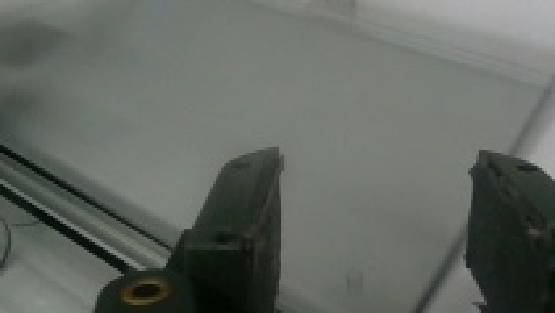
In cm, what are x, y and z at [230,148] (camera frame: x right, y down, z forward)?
(-1.5, -0.2, 18.7)

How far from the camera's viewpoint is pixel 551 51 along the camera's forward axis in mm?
184

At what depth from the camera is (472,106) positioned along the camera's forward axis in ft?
0.578

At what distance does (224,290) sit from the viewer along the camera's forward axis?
7.5 cm

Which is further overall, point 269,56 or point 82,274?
point 269,56

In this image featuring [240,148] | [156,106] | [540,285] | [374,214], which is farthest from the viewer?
[156,106]

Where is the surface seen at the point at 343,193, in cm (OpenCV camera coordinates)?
(1.9, 1.1, 16.6)

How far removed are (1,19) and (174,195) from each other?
0.477 feet

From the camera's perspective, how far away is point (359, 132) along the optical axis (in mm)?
179

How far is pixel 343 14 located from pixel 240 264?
0.162 meters

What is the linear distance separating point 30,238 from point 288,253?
7.9cm

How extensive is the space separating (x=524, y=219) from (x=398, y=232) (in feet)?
0.256

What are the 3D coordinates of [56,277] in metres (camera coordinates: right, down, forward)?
(-0.062, 0.034, 0.166)

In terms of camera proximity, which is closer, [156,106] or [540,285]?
[540,285]

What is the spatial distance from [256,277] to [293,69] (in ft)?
0.443

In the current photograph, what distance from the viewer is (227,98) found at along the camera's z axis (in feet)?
0.662

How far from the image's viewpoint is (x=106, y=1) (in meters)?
0.257

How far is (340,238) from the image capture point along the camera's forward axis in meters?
0.156

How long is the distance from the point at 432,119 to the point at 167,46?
0.109 m

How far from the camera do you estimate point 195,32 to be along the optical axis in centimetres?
23.0

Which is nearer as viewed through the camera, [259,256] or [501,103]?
[259,256]

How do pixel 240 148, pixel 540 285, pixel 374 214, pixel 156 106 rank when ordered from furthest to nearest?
pixel 156 106, pixel 240 148, pixel 374 214, pixel 540 285

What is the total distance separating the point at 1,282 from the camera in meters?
0.169
